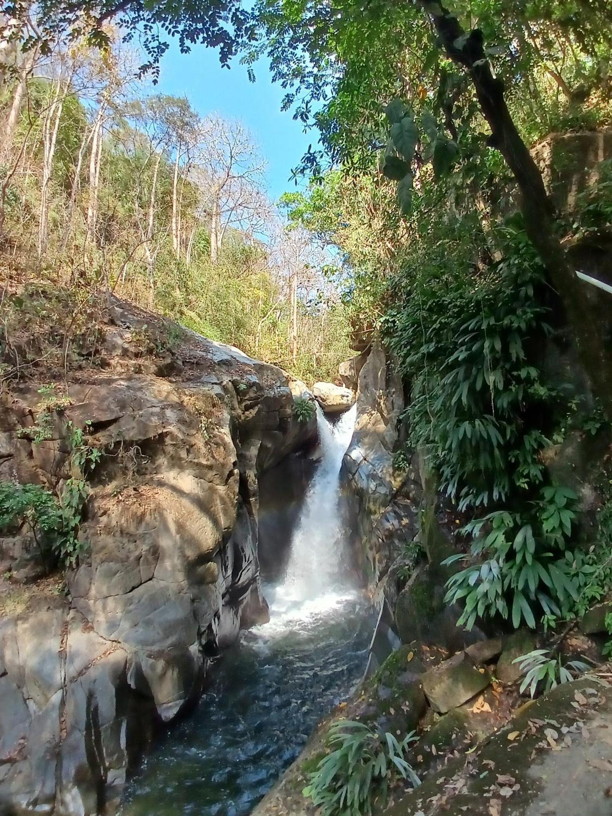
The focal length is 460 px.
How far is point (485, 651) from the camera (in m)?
4.30
